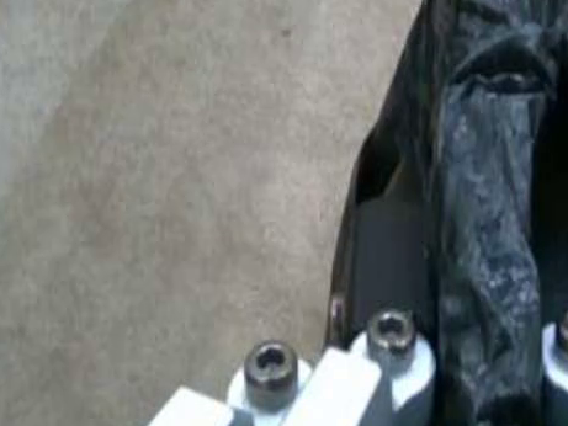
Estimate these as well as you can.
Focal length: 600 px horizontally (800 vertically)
<question>Can you tell how far the spot at pixel 361,57 is from the camera?</question>
<answer>752 mm</answer>
<question>Where along the depth axis is the spot at pixel 47,335, counting from the camera?</question>
<answer>498 mm</answer>
<question>Estimate the distance between the camera and the spot at pixel 20,346.</question>
<answer>490 mm</answer>
<question>Farther one, the spot at pixel 17,120 or the spot at pixel 518,342?</question>
<answer>the spot at pixel 17,120</answer>
<question>Give the depth of the spot at pixel 346,150 relative to the camera.</question>
<answer>659 mm</answer>
<question>Depth of the spot at pixel 215,124 from the viewer?</question>
<answer>640 mm</answer>
<question>Estimate the real-world distance between the spot at pixel 346,150 and the spot at pixel 215,124.</question>
<answer>140 mm</answer>
